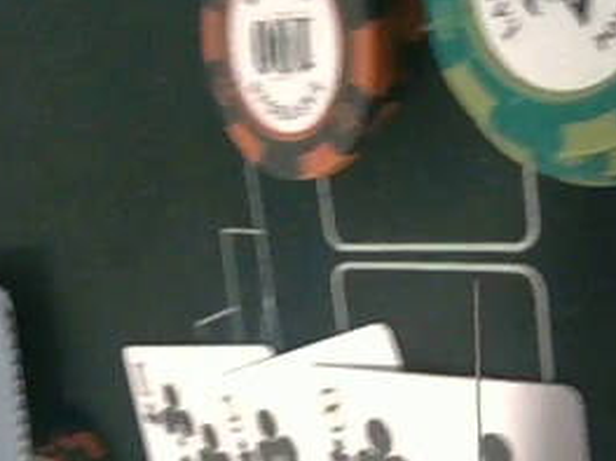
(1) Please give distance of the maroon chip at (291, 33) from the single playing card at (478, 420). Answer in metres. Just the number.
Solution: 0.064
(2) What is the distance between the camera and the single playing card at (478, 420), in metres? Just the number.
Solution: 0.140
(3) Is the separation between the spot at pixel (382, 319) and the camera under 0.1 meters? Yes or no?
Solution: No
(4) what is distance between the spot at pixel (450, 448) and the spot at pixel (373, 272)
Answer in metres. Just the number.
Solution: 0.032
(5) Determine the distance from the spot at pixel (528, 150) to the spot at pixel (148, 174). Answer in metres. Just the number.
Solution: 0.119
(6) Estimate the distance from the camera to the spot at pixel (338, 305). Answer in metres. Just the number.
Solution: 0.163
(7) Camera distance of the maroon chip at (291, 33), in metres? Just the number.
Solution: 0.140
